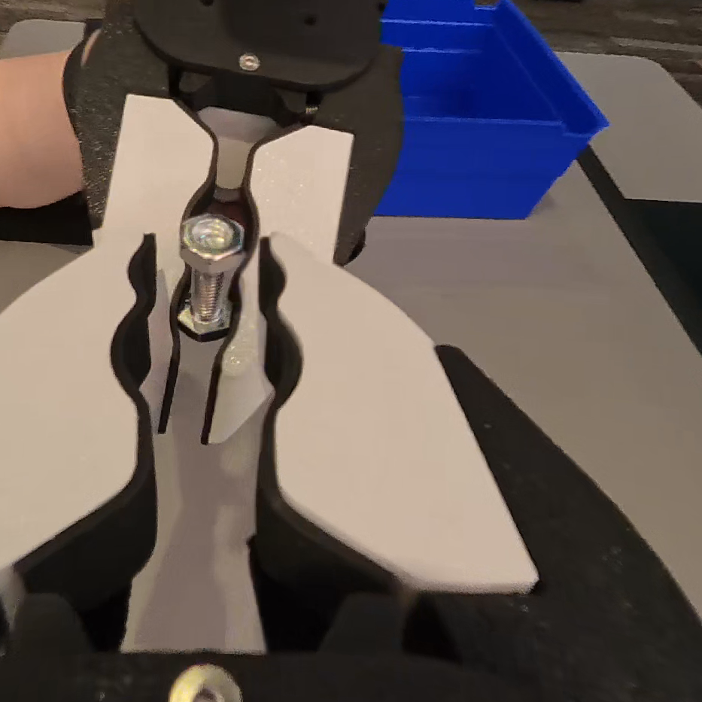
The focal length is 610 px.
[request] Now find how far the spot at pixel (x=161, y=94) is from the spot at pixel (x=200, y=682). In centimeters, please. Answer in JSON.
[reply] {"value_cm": 14.9}
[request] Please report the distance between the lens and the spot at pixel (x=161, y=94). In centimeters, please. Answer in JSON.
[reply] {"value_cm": 15.5}
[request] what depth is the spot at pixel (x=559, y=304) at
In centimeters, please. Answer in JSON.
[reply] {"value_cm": 50.2}
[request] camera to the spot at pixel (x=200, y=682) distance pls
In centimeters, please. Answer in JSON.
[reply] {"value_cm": 5.3}
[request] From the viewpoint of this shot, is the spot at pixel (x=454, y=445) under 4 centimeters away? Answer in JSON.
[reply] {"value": false}
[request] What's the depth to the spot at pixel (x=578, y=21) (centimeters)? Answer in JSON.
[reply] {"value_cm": 273.1}
